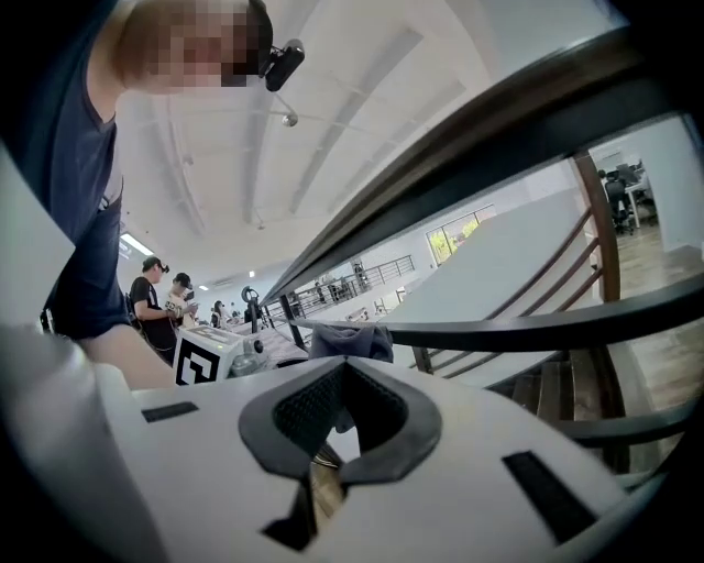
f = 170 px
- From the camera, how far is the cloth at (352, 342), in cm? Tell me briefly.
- The cloth at (352, 342) lies at roughly 16.3 cm from the camera.
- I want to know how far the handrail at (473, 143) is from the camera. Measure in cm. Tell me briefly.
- The handrail at (473, 143) has a depth from the camera of 10.0 cm.
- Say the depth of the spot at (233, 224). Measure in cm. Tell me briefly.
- The camera is separated from the spot at (233, 224) by 441.8 cm.
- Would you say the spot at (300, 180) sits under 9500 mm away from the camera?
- yes
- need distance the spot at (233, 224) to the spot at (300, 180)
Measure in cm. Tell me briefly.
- From the spot at (233, 224) to the spot at (300, 180) it is 251.6 cm.
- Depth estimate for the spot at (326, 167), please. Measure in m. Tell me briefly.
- The spot at (326, 167) is at a depth of 3.745 m.
